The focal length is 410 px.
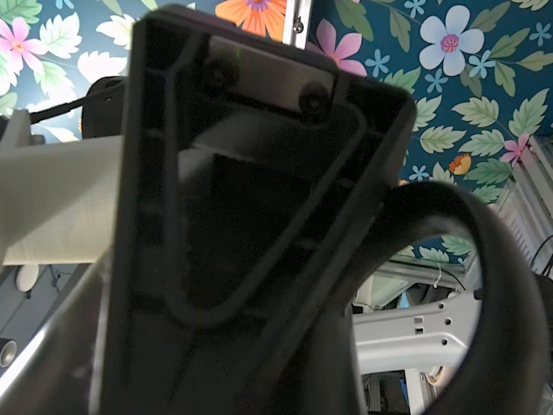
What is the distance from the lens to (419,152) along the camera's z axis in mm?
639

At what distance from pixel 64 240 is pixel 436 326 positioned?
1.107 feet

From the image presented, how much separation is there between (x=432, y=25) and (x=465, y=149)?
0.197m

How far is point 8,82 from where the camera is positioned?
685 mm

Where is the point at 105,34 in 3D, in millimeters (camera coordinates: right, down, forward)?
(-219, -219, 612)

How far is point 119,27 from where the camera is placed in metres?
0.602

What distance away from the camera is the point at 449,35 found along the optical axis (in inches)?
20.77

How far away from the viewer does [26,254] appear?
6.10 inches

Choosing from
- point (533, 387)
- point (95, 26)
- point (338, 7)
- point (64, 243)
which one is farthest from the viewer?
point (95, 26)

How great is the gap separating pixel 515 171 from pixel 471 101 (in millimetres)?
142

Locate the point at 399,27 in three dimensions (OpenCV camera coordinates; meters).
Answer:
(0.169, -0.227, 0.535)

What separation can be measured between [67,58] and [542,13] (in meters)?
0.652

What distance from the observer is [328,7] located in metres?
0.537

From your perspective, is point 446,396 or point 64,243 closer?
point 446,396

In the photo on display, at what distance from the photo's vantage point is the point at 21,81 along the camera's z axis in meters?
0.679

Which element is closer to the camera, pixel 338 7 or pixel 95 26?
pixel 338 7

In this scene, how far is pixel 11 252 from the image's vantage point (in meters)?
0.154
